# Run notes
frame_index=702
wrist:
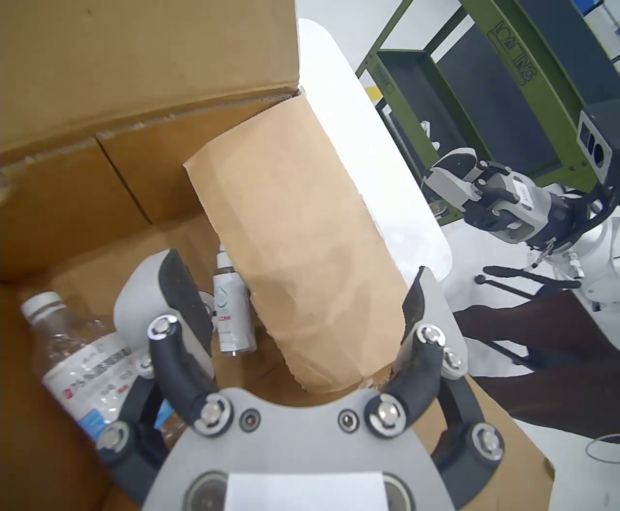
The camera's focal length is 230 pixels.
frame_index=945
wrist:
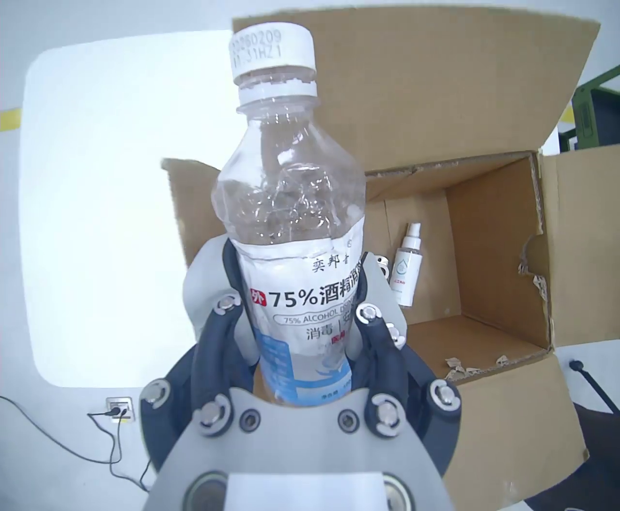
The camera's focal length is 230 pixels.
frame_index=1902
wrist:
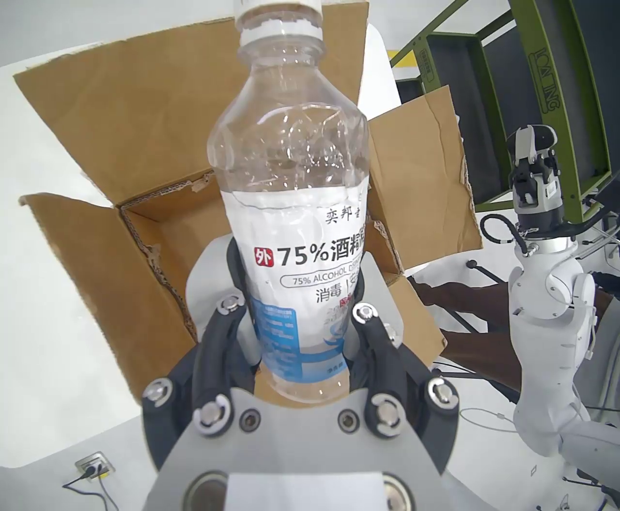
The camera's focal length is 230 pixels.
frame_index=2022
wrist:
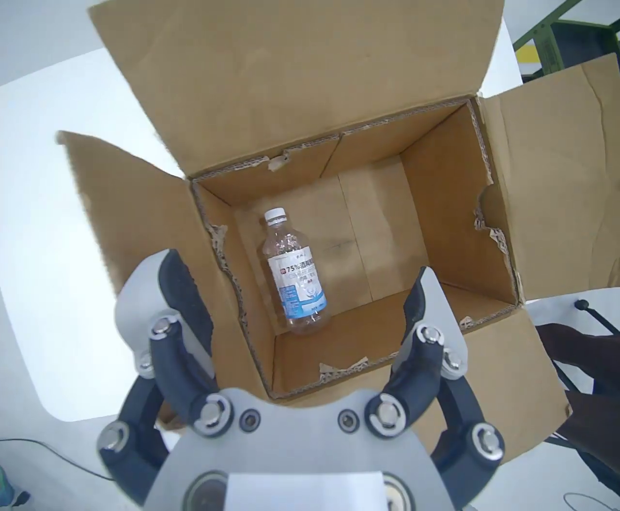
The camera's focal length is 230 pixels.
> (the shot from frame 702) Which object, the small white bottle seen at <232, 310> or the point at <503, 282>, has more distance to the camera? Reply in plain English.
That would be the point at <503, 282>.
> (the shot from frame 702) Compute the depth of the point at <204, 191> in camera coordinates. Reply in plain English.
About 19.4 cm from the camera.
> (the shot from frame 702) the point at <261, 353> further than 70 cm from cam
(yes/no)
no
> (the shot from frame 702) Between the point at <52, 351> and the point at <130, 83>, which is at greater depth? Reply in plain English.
The point at <52, 351> is deeper.
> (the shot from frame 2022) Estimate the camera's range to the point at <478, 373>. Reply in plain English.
The depth is 23.3 cm.
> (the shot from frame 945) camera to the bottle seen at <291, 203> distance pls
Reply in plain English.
I'd say 8.0 cm.
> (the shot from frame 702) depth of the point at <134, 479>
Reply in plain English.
Somewhere near 5.4 cm.
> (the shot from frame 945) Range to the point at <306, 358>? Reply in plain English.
10.3 cm, roughly.
